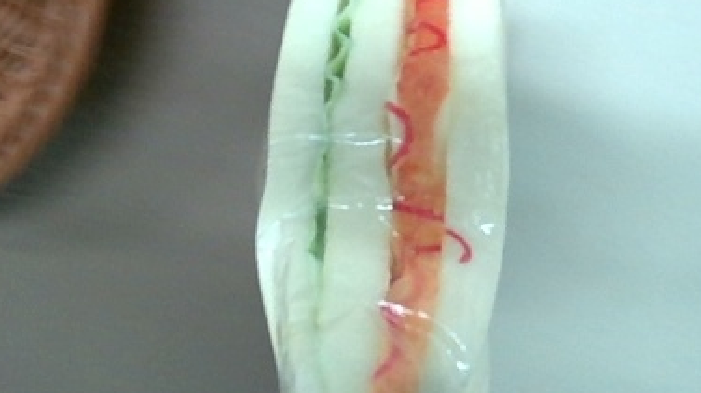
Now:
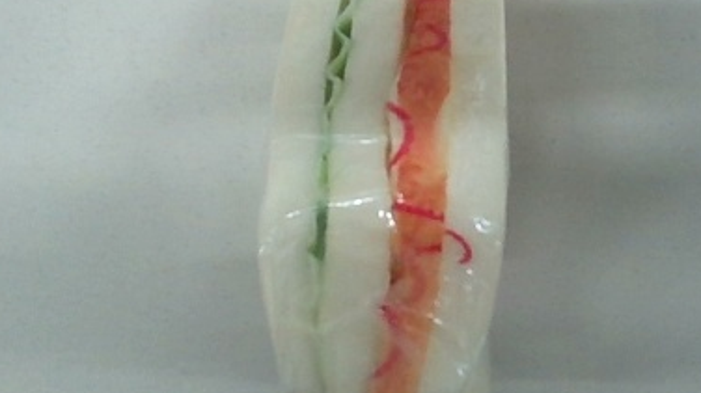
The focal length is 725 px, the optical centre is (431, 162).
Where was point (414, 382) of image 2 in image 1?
moved
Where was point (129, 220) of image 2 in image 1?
[596, 293]
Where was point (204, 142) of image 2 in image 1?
[672, 257]
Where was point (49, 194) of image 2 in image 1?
[552, 262]
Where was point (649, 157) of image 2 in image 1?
out of view
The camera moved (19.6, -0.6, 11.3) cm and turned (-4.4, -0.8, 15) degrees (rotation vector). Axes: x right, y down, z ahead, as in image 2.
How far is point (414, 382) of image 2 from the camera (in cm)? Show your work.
Same point in image 1: it moved, so can't triangulate
Depth by eye ≈ 12.7 cm
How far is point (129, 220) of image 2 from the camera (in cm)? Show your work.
Same point in image 1: (596, 293)
Lens distortion: small
With the camera's turn undone = (596, 293) rotated by (4.4, 0.8, -15) degrees = (626, 189)
Parallax in x = 626 − 129 = 497 px
Pixels from centre = 626 − 431 = 195 px
Depth = (focal length × move right − pixels from centre × move ahead) / parallax = (725 × 19.6 − 195 × 11.3) / 497 = (14210 − 2203.5) / 497 = 12006.5 / 497 = 24.2 cm
